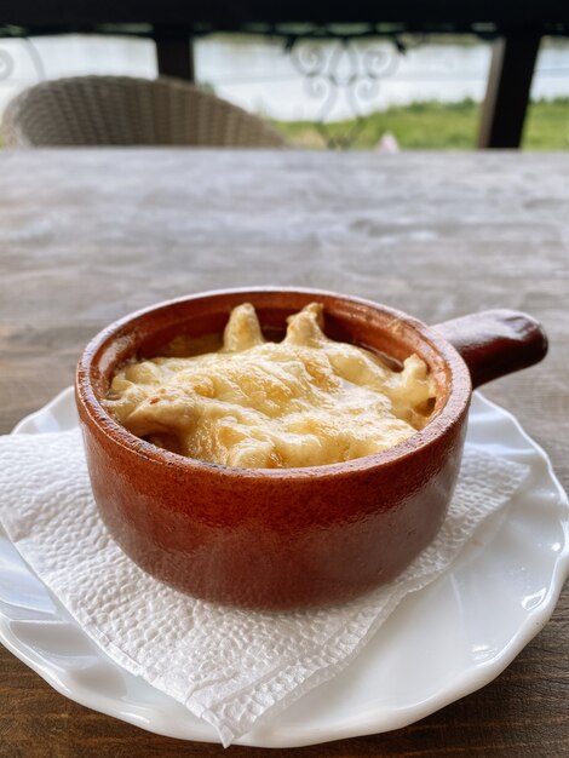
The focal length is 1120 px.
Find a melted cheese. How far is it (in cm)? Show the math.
Position in the image: (272, 397)
Edges: (105, 402), (432, 397)
Size in the image = √((432 − 105)² + (402 − 397)²) = 327 px
True size ≈ 9.4 cm
Depth = focal length × true size ÷ size in the image = 1120 × 9.4 ÷ 327 = 32.2 cm
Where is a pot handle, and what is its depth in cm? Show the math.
Position in the image: (495, 342)
Edges: (432, 327), (546, 344)
Size in the image = √((546 − 432)² + (344 − 327)²) = 115 px
True size ≈ 3.7 cm
Depth = focal length × true size ÷ size in the image = 1120 × 3.7 ÷ 115 = 36.0 cm
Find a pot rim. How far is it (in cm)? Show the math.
Position in the image: (322, 471)
Edges: (75, 395), (467, 398)
Size in the image = √((467 − 75)² + (398 − 395)²) = 392 px
True size ≈ 10.8 cm
Depth = focal length × true size ÷ size in the image = 1120 × 10.8 ÷ 392 = 30.9 cm
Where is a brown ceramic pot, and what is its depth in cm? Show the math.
Position in the image: (291, 504)
Edges: (102, 515), (545, 351)
Size in the image = √((545 − 102)² + (515 − 351)²) = 472 px
True size ≈ 12.7 cm
Depth = focal length × true size ÷ size in the image = 1120 × 12.7 ÷ 472 = 30.1 cm
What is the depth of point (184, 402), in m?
0.313
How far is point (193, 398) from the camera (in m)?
0.316
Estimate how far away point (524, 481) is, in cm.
35.7
